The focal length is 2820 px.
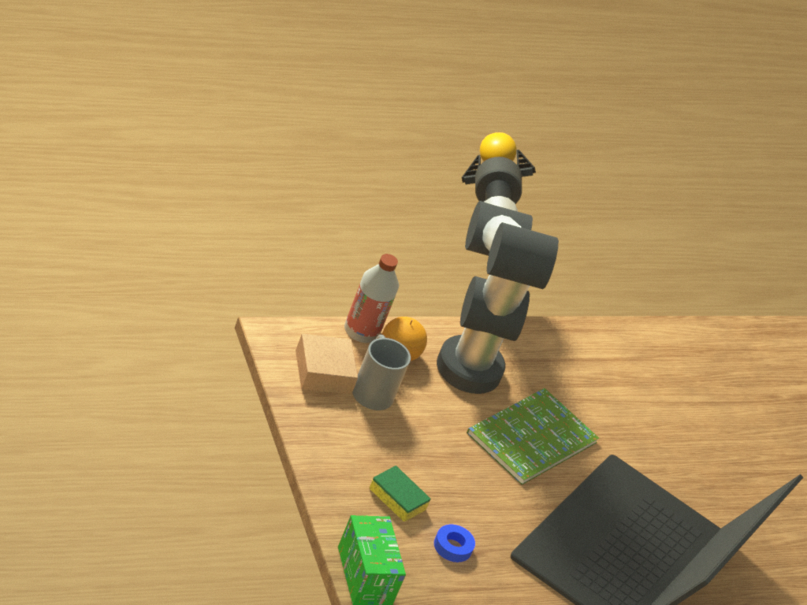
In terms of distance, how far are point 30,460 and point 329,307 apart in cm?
82.1

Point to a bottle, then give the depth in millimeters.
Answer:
[373, 301], 4766 millimeters

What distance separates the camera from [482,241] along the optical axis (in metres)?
4.889

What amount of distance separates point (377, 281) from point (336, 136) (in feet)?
4.905

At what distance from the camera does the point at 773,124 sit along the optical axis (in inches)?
264.78

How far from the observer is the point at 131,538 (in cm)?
517.0

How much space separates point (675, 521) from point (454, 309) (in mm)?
1286

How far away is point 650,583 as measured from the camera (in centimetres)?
458.7

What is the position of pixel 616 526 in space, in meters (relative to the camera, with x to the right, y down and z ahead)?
(0.352, 0.370, 4.661)

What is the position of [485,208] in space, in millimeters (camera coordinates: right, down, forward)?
(141, -163, 4897)

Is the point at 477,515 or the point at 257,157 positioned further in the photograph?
the point at 257,157

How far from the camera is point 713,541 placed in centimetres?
465.3

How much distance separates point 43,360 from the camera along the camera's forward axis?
17.844 feet

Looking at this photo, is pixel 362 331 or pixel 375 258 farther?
pixel 375 258

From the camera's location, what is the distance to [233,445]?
17.784 feet

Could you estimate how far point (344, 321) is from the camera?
4.854 meters

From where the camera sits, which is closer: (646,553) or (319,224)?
(646,553)

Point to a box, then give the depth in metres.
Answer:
(326, 364), 4.700 metres

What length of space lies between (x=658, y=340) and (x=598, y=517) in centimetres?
50.6
